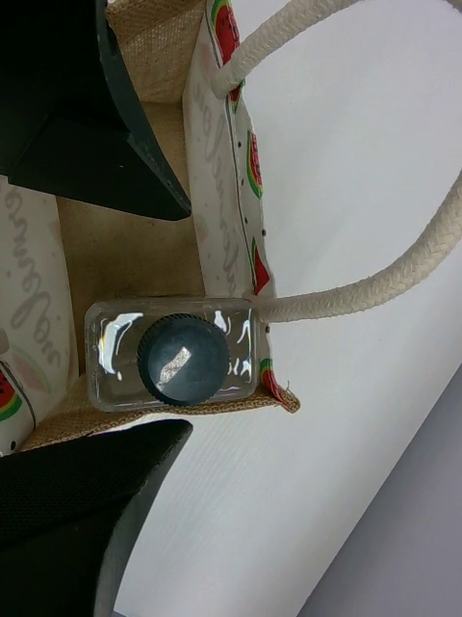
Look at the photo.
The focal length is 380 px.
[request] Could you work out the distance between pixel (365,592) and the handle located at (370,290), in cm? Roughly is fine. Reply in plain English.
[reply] I'd say 38cm.
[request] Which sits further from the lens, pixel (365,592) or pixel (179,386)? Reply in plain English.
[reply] Pixel (365,592) is the farther one.
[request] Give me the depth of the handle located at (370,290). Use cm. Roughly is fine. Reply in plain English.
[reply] Roughly 12cm from the viewpoint.
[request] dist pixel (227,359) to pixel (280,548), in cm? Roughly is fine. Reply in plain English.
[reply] Around 31cm.
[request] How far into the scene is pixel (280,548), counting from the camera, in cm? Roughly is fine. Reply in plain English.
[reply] Looks like 37cm.
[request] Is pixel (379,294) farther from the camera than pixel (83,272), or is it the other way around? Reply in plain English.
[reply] Pixel (83,272).
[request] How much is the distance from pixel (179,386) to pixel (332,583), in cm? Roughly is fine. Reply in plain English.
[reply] approx 39cm
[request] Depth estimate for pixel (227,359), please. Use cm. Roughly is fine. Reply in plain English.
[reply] Approximately 14cm.
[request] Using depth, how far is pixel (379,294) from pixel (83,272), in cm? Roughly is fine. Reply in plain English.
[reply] About 24cm apart.
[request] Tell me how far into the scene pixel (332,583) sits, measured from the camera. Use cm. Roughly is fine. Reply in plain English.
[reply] About 40cm.
